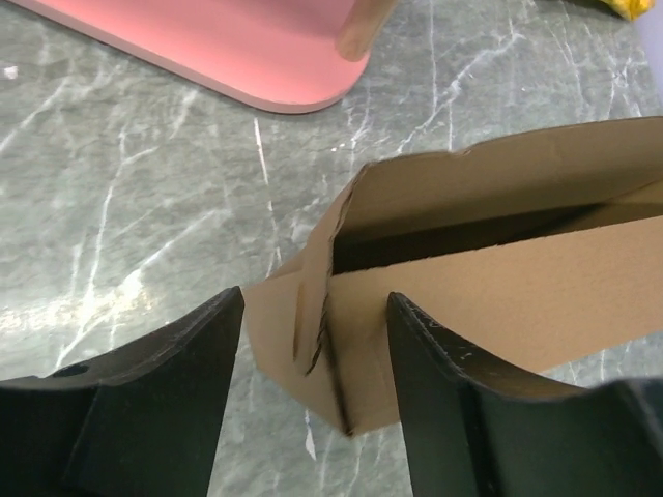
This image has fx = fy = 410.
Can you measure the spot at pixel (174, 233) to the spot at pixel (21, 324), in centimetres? About 12 centimetres, straight-line.
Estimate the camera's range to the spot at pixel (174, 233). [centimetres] Close to 32 centimetres.
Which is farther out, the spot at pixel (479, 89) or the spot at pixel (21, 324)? The spot at pixel (479, 89) is more distant.
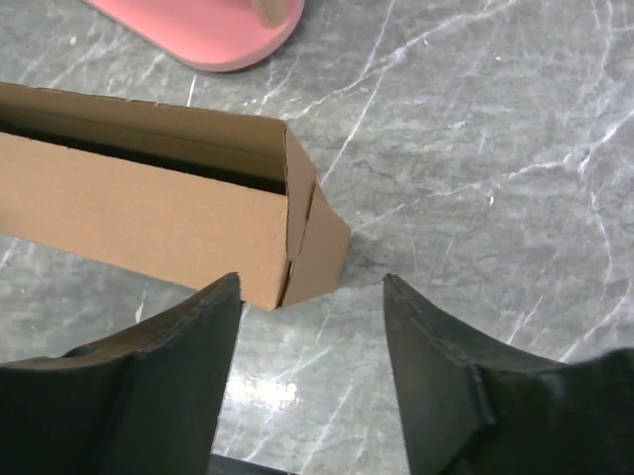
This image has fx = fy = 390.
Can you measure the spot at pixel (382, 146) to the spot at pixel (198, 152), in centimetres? About 22 centimetres, straight-line.
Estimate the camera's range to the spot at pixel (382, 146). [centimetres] Close to 40 centimetres.
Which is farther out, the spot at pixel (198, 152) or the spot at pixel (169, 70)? The spot at pixel (169, 70) is more distant.
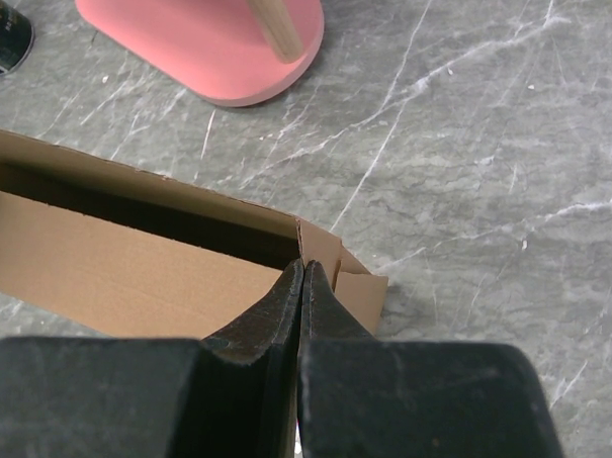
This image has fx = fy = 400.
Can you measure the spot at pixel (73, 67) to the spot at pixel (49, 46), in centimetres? About 7 centimetres, straight-line.
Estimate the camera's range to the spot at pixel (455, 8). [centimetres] Close to 41 centimetres.
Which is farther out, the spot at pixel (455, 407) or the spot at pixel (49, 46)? The spot at pixel (49, 46) is more distant.
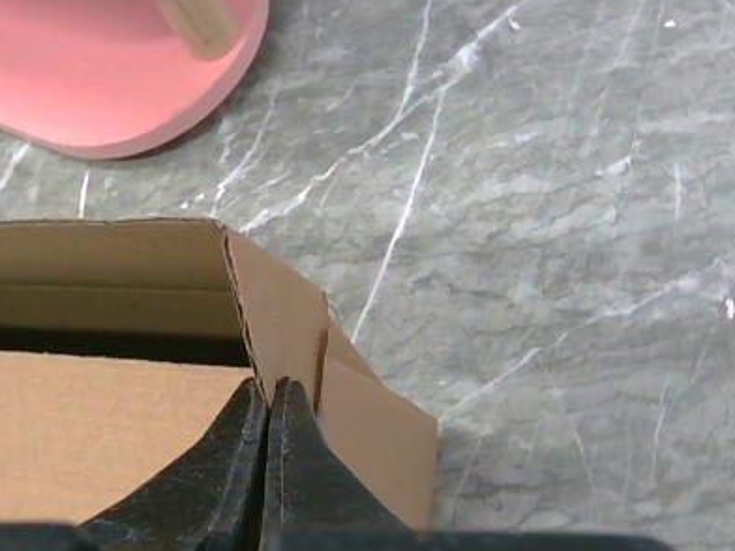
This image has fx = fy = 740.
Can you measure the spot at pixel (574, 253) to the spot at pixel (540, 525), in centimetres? About 13 centimetres, straight-line.
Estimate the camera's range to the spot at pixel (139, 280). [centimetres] Close to 16 centimetres.
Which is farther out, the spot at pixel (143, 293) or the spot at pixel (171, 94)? The spot at pixel (171, 94) is more distant.
